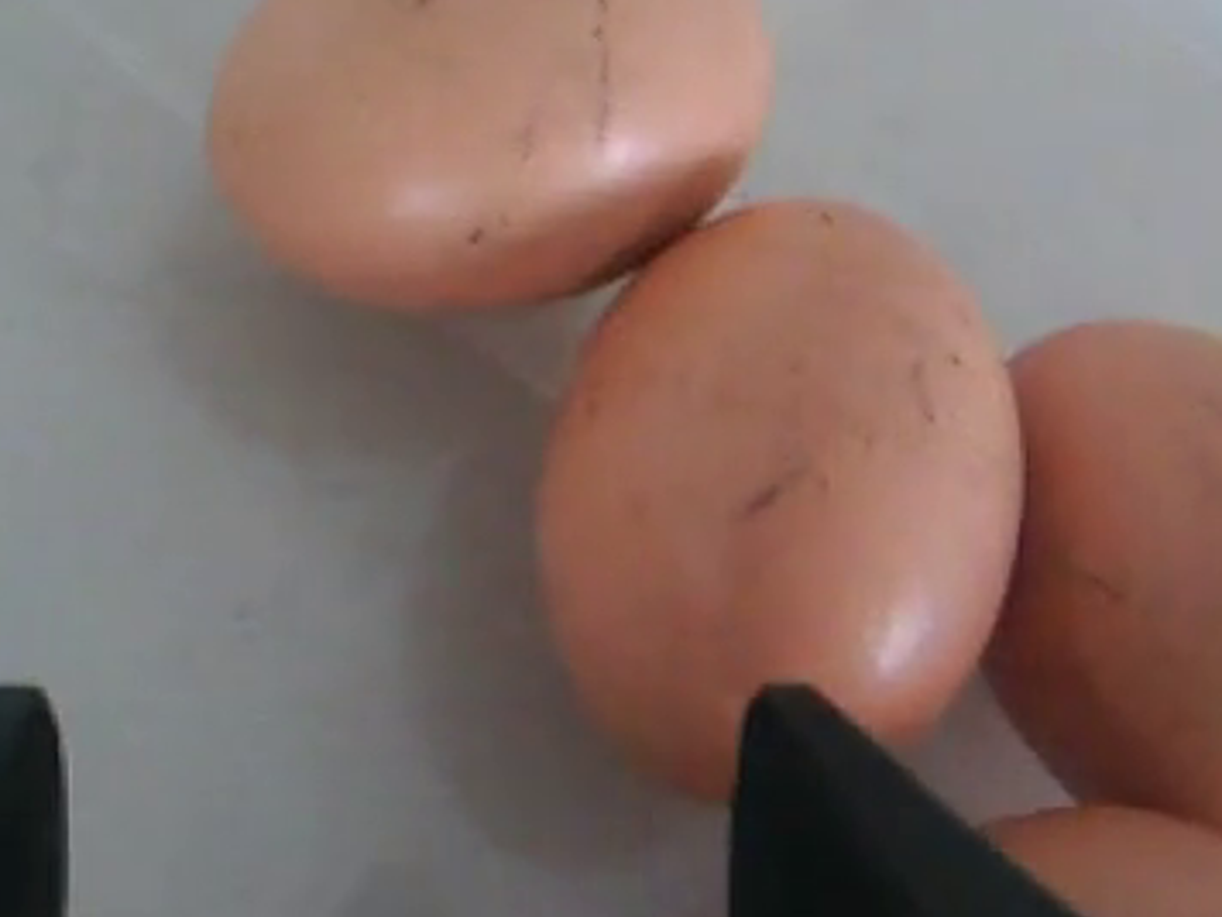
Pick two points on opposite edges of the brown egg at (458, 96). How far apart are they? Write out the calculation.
True size ~ 5.3 cm
Edge pixels: (214, 96), (767, 96)
Size in the image = 767 - 214 = 553 px
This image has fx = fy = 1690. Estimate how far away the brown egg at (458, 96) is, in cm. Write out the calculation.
Depth = focal length * true size / size in the image = 1690 * 5.3 / 553 = 16.2 cm
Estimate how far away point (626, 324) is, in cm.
15.5
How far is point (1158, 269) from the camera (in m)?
0.23
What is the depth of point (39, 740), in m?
0.10
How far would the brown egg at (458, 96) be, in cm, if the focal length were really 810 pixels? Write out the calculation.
Depth = focal length * true size / size in the image = 810 * 5.3 / 553 = 7.8 cm
